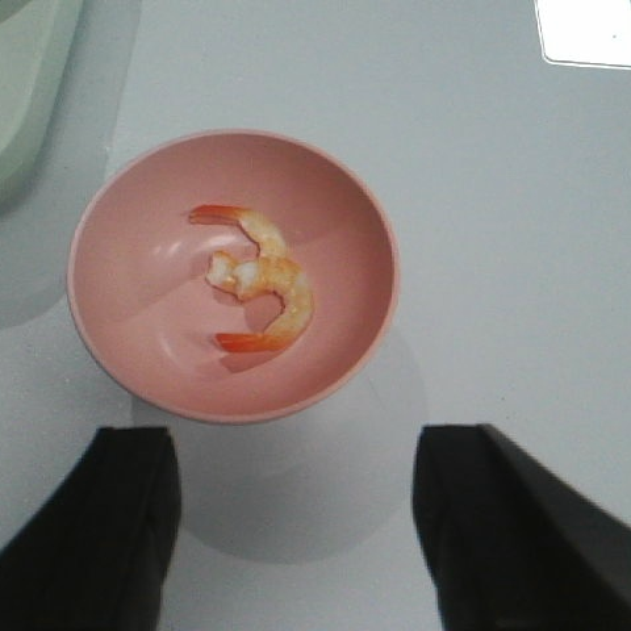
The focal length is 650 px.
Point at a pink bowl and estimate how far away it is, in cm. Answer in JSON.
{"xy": [146, 309], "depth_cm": 30.7}
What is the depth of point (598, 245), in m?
0.351
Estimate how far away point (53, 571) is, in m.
0.080
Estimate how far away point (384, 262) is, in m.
0.281
